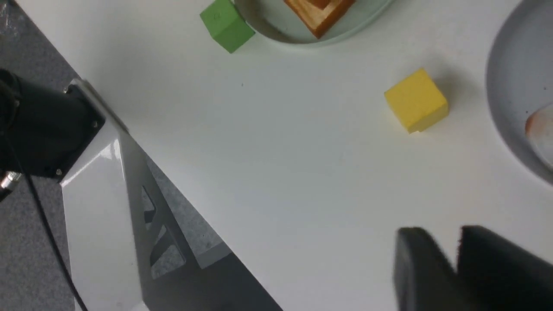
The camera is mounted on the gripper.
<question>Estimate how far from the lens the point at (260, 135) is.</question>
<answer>about 39cm</answer>
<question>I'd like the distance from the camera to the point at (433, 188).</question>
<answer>about 32cm</answer>
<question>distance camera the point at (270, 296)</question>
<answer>about 37cm</answer>
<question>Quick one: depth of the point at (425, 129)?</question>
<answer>about 33cm</answer>
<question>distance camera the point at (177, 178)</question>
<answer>about 42cm</answer>
